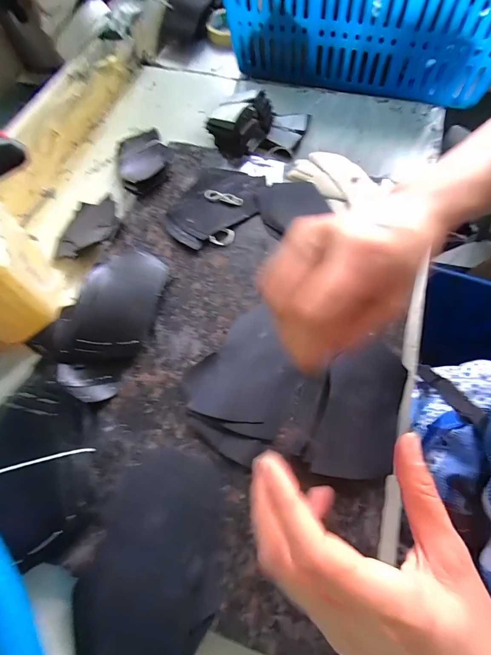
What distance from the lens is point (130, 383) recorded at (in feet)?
1.047

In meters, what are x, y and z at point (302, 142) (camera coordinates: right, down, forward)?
(0.086, -0.278, 0.479)

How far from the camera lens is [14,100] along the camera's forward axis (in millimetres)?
1730

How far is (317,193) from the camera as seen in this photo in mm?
395

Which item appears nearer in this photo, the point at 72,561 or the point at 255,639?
the point at 255,639

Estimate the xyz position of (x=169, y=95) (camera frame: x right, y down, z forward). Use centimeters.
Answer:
(-13.0, -39.7, 54.6)

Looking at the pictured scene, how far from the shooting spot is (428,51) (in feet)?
1.468

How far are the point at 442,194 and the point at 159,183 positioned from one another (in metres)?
0.347

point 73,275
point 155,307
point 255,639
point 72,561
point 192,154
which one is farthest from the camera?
point 192,154

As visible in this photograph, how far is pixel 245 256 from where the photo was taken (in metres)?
0.379

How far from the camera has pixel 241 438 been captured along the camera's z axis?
289 millimetres

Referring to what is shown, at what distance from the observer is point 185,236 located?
0.388 metres

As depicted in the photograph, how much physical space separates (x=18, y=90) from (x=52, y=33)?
1686mm

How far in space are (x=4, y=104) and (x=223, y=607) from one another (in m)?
2.436

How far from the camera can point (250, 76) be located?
1.803 feet

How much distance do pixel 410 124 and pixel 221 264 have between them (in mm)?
378

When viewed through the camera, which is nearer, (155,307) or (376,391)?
(376,391)

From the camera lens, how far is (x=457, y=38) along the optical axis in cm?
43.3

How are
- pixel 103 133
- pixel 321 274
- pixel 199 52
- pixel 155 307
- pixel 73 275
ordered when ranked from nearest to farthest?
1. pixel 321 274
2. pixel 155 307
3. pixel 73 275
4. pixel 103 133
5. pixel 199 52

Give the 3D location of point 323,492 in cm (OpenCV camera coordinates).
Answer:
(5.3, 11.2, 21.6)

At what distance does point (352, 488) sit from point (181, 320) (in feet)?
0.757

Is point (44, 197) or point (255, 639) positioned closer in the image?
point (255, 639)

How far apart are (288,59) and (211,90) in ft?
0.446
